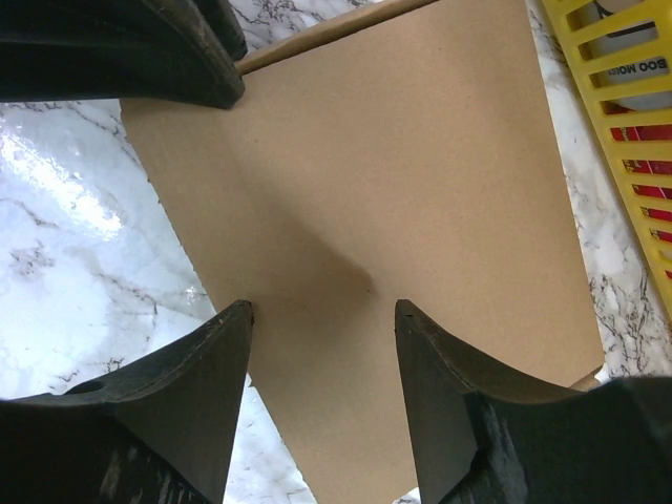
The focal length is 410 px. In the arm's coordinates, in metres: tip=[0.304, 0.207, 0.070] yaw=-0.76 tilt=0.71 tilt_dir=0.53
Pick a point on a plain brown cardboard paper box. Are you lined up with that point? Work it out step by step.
Plain brown cardboard paper box: pixel (381, 168)
Going straight down, the gripper lands at: (316, 298)
Gap right in the picture ≈ 0.026 m
Gap up in the picture ≈ 0.050 m
Picture right, in the arm's axes = (cos(yaw), sin(yaw)) = (cos(-0.76), sin(-0.76)) = (0.725, -0.689)
Picture up, in the arm's axes = (-sin(yaw), cos(yaw)) = (0.689, 0.725)
Move = gap right × picture right + gap up × picture up = 0.026 × (0.725, -0.689) + 0.050 × (0.689, 0.725) = (0.053, 0.018) m
New position = tip + move = (0.304, 0.207) + (0.053, 0.018) = (0.357, 0.225) m
Length of the move = √(0.053² + 0.018²) = 0.056 m
Lined up (within 0.02 m)? 0.056 ≥ 0.02, so no
